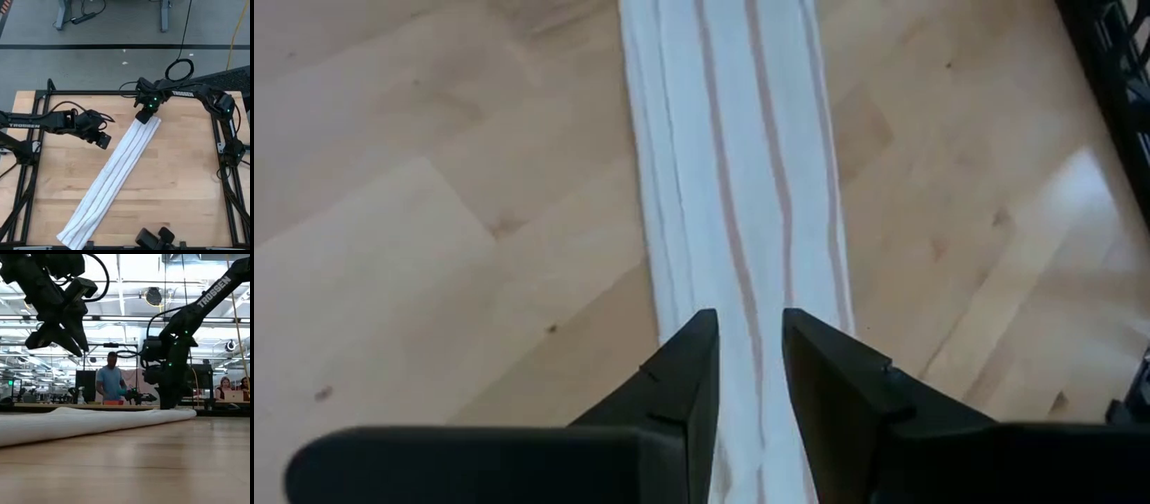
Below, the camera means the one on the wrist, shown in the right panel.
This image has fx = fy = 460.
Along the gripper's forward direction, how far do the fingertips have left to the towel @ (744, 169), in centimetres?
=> approx. 16.3 cm
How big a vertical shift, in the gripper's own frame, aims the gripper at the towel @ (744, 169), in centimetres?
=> up: 1.4 cm
